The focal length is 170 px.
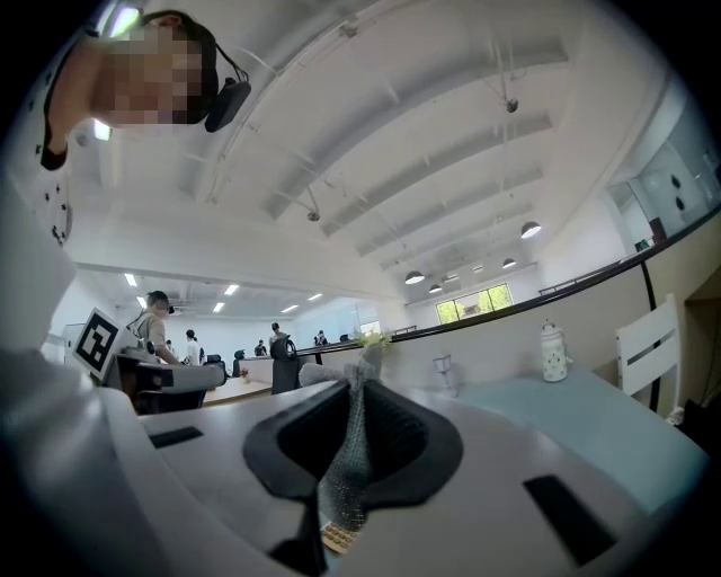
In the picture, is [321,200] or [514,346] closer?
[514,346]

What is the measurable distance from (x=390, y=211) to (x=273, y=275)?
295.3cm

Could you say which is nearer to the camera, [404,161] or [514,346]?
[514,346]

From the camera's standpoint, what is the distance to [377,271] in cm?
574.1

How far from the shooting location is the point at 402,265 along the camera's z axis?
591.9cm

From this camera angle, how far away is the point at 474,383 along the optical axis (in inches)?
21.75

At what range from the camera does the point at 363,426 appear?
0.090 meters

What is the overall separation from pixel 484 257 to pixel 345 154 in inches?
216.24

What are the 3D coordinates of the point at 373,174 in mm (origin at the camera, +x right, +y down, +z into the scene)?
(234, -2216, 2759)

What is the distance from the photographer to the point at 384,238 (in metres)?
4.705

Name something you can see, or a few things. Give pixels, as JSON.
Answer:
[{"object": "calculator", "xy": [335, 535]}, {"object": "cloth", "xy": [349, 456]}, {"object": "white pot", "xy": [552, 352]}]

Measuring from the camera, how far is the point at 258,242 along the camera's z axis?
259.2cm

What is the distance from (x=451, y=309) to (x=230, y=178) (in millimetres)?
6223

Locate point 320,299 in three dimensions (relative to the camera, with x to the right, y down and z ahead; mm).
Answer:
(-1260, 171, 5224)

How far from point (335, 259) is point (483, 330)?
12.721 feet

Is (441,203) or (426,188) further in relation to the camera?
(441,203)

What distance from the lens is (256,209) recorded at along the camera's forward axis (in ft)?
8.726

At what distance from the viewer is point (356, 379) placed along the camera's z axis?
0.100 m
